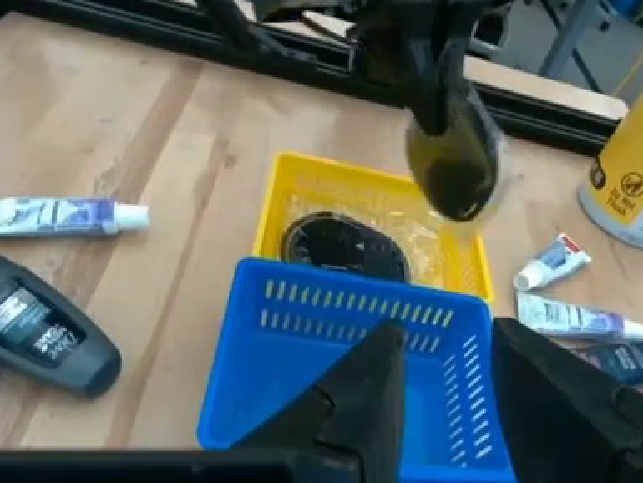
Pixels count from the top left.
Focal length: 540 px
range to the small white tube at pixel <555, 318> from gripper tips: 32.8 centimeters
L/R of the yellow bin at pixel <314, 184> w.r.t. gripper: Left
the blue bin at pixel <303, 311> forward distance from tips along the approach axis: 20.0 centimeters
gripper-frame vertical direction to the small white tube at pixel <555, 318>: Down
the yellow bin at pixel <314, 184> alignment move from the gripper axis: 6.9 centimeters to the left, 4.1 centimeters down
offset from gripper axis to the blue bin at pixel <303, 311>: 6.6 centimeters to the left, 9.7 centimeters down
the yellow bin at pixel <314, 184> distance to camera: 39.8 centimeters
